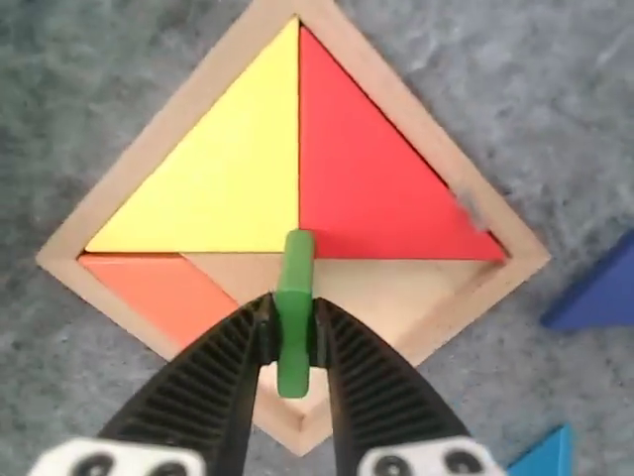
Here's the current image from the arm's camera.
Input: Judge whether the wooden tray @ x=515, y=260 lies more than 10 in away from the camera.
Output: No
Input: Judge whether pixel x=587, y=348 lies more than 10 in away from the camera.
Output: No
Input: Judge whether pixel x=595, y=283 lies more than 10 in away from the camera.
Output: No
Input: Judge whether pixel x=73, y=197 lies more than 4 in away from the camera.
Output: Yes
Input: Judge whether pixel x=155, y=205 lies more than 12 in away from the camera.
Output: No
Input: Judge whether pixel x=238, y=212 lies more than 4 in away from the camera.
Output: Yes
